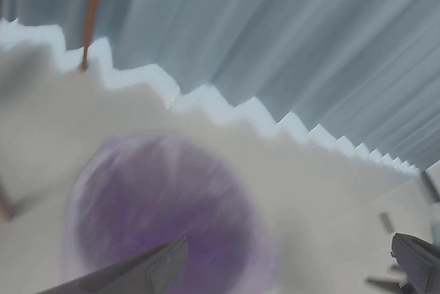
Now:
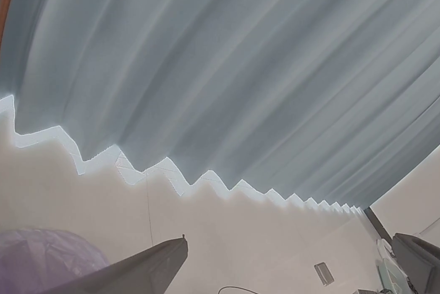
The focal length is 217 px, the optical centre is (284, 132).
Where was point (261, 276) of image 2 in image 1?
[336, 214]
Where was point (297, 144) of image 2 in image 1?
[372, 91]
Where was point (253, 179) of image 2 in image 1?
[328, 125]
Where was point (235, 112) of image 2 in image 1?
[322, 53]
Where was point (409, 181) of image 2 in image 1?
out of view
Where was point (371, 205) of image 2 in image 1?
[428, 168]
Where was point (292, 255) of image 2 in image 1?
[360, 200]
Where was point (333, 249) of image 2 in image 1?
[394, 203]
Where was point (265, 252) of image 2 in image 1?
[338, 193]
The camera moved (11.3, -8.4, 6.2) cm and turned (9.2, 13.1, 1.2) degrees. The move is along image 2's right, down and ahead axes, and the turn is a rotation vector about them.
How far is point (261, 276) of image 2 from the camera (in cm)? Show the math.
Same point in image 1: (336, 214)
Lens distortion: too large to triangulate
Estimated depth: about 70.3 cm
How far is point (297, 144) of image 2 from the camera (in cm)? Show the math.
Same point in image 1: (372, 91)
Lens distortion: too large to triangulate
Estimated depth: about 93.1 cm
